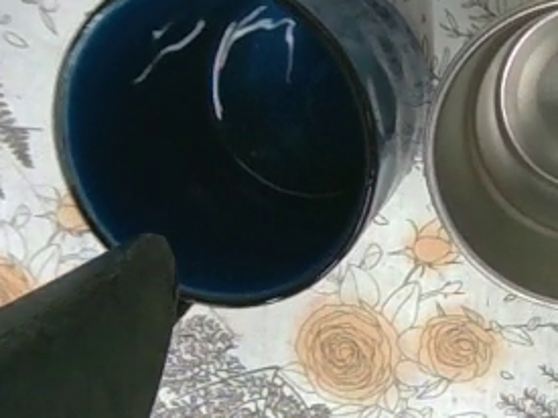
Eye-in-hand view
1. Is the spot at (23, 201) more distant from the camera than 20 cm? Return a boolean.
True
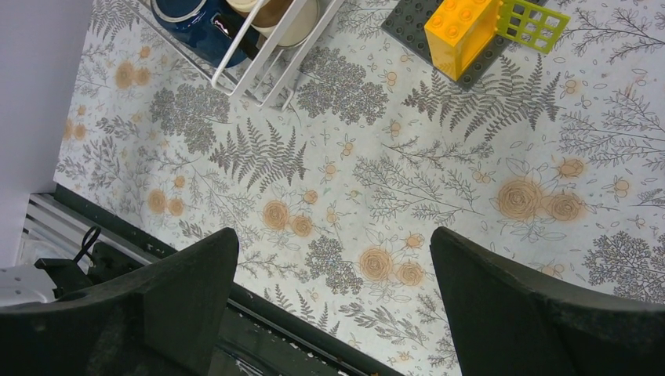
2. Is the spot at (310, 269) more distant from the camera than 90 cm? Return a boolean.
False
